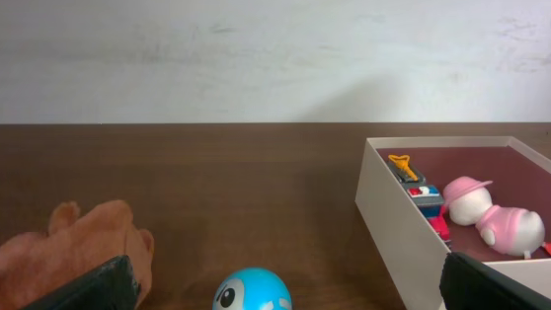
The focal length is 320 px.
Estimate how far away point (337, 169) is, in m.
0.484
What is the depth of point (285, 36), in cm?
55.0
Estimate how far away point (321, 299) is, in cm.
28.7
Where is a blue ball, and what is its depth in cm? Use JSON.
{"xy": [253, 298], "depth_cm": 22.0}
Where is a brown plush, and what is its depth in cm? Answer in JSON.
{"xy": [41, 260], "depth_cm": 22.2}
